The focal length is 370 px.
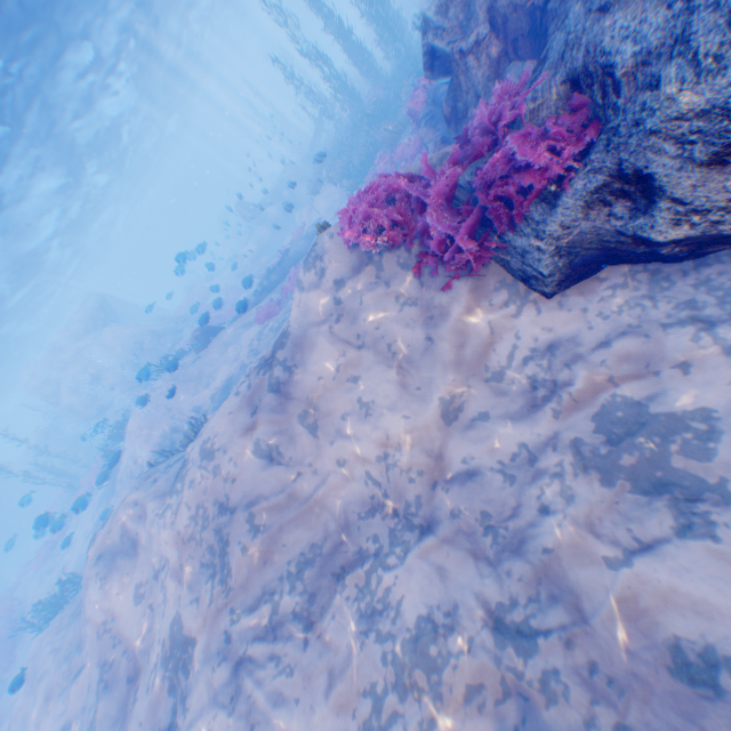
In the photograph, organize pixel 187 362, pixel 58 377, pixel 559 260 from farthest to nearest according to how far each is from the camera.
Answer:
pixel 58 377, pixel 187 362, pixel 559 260

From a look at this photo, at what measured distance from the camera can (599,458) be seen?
404 centimetres

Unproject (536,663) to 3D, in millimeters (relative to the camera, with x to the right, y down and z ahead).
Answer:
(1555, 2709, 3328)

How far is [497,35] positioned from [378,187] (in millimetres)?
3908

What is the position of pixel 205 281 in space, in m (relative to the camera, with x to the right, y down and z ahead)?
(-16.26, -8.51, 37.03)

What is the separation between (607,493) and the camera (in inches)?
151

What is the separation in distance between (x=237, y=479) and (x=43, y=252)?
3425cm

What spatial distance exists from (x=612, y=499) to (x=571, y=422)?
0.93 m

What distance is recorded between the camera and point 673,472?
360cm

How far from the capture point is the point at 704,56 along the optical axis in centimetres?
306

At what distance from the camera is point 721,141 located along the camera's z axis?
3137 millimetres

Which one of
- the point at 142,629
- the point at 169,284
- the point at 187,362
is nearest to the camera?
the point at 142,629

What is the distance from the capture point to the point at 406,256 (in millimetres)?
5996

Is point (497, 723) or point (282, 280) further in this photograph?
point (282, 280)

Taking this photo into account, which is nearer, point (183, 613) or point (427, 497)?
point (427, 497)

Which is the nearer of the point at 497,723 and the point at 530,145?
the point at 497,723

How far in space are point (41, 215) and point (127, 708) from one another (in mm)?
29070

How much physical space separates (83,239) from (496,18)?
146 feet

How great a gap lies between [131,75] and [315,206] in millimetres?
14564

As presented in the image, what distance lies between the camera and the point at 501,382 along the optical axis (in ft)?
16.3

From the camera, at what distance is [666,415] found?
3844 millimetres

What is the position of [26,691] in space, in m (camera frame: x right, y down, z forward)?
(-9.71, 9.35, 10.48)

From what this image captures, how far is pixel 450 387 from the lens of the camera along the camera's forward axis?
5.30 metres
